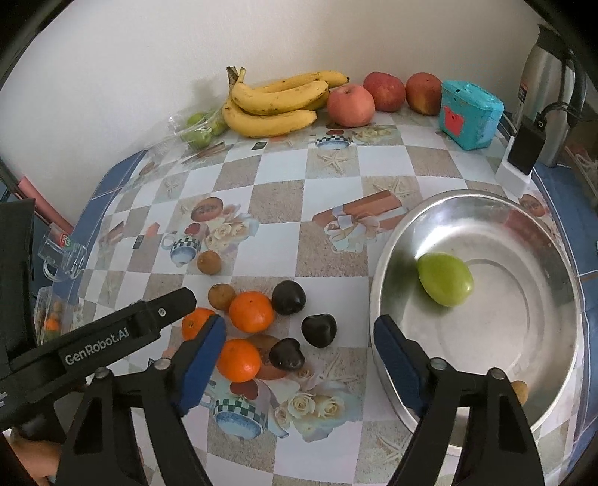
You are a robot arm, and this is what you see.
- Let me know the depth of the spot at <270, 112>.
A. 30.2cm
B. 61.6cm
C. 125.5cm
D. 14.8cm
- A.
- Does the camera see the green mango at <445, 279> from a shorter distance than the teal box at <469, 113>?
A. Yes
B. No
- A.
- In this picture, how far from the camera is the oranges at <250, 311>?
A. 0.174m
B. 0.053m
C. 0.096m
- A.
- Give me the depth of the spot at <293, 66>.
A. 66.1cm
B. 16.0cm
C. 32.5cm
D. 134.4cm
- C.
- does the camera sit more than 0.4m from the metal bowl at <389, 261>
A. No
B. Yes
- A.
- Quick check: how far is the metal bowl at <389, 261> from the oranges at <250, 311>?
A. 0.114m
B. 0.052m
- A.
